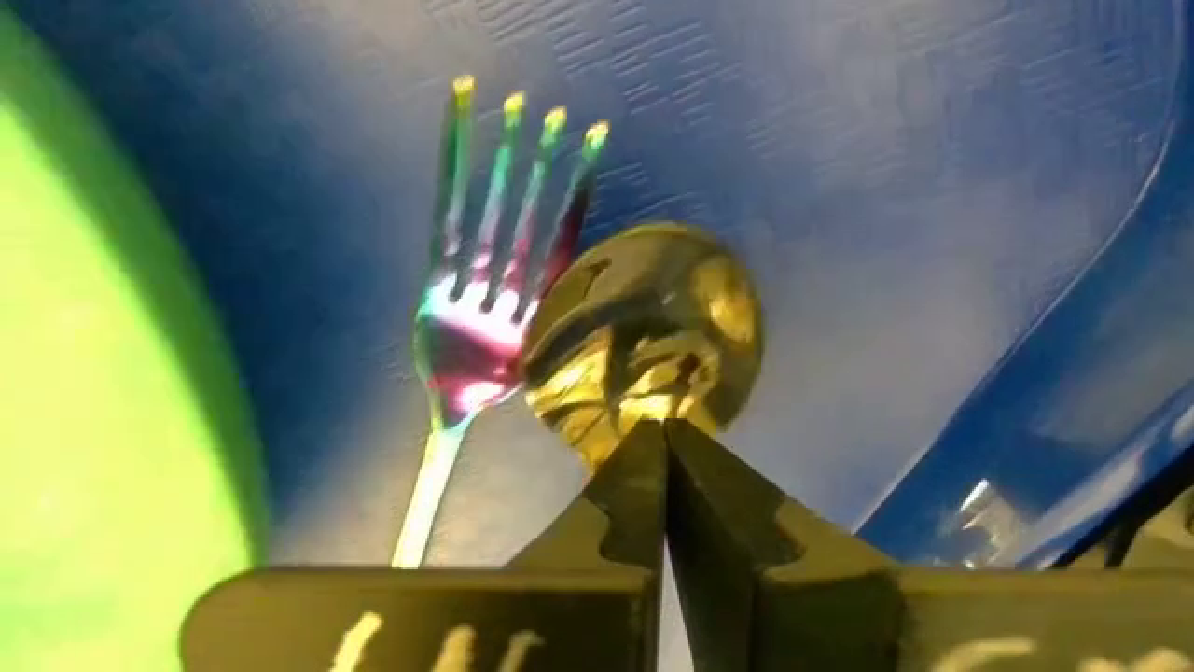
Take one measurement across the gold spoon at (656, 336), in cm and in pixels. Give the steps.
True size ~ 4.6 cm
Opposite edges: (521, 381), (759, 303)
Apparent size = sqrt((759 - 521)**2 + (381 - 303)**2) = 250 px
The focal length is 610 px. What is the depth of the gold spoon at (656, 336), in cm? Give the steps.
Depth = focal length * true size / apparent size = 610 * 4.6 / 250 = 11.2 cm
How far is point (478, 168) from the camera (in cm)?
10.1
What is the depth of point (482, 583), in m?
0.035
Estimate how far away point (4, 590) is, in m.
0.148
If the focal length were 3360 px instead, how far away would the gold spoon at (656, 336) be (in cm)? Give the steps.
Depth = focal length * true size / apparent size = 3360 * 4.6 / 250 = 61.8 cm
